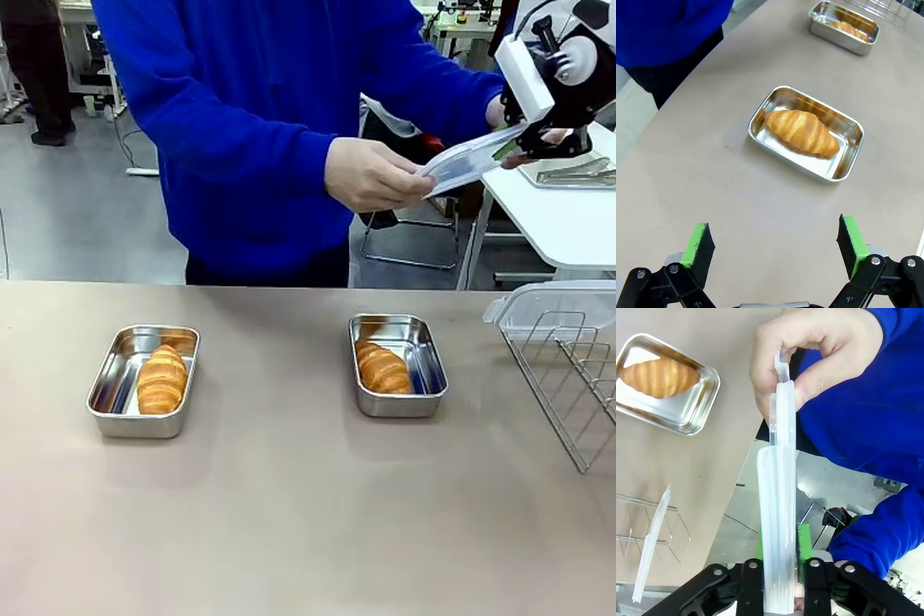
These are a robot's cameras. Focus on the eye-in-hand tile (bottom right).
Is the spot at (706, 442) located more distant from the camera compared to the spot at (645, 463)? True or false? True
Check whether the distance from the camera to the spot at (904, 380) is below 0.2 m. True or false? False
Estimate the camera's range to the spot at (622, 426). 0.353 m
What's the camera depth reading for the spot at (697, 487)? 0.482 m
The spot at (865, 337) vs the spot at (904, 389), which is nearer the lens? The spot at (865, 337)
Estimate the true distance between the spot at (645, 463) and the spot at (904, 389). 0.473 m
